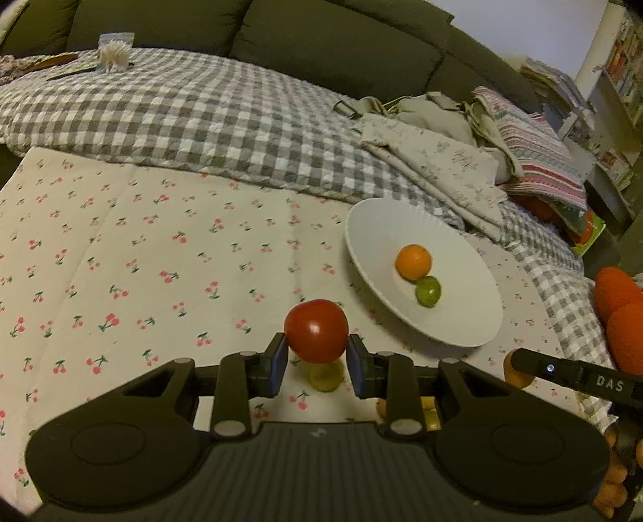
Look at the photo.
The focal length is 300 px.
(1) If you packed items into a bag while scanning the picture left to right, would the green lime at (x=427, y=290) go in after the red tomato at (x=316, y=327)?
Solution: yes
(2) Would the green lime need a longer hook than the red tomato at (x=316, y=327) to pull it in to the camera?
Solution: yes
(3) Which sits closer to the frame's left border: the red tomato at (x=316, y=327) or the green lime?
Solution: the red tomato
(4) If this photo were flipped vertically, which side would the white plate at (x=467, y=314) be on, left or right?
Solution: right
